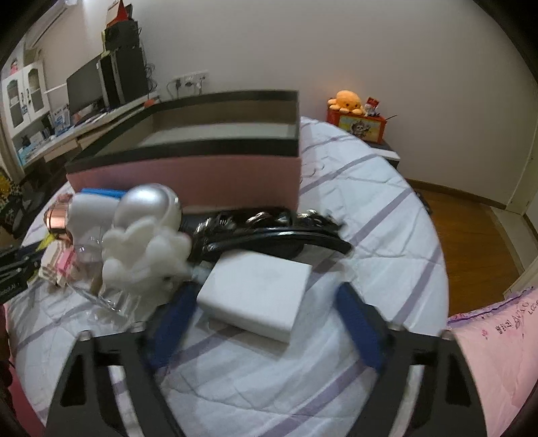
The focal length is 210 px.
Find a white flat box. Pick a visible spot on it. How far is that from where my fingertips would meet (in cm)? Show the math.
Where the fingertips would meet: at (266, 287), depth: about 12.9 cm
White flat box: at (259, 291), depth: about 9.1 cm
Forward = object depth - fingertip depth = 9.1 - 12.9 = -3.8 cm
Right of the fingertips: about -0.4 cm
Down from the fingertips: about -0.9 cm
Total distance = sqrt(forward^2 + right^2 + down^2) = sqrt((-3.8)^2 + (-0.4)^2 + (-0.9)^2) = 3.9 cm
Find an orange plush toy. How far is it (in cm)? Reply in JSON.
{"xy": [348, 101], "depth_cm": 85.1}
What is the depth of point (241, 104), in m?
0.294
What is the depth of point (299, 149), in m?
0.127
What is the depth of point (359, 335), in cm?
7.5
